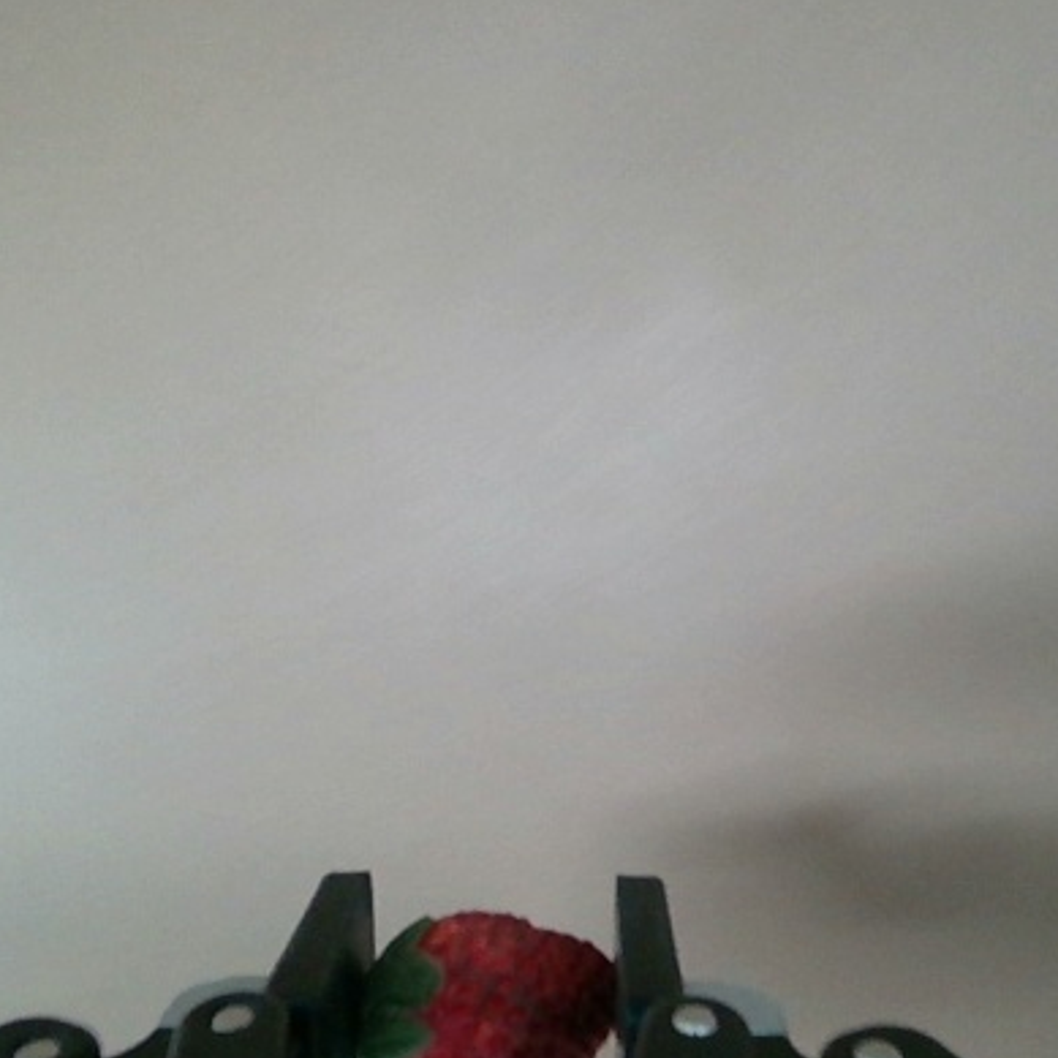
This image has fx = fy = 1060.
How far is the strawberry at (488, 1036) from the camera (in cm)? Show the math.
Real span ≈ 3.2 cm
Edge pixels: (362, 1023), (598, 1048)
Apparent span = √((598 - 362)² + (1048 - 1023)²) = 237 px
Distance = focal length × real span / apparent span = 1060 × 3.2 / 237 = 14.3 cm
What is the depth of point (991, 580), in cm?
22.4
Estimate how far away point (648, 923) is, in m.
0.14
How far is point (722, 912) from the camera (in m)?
0.24
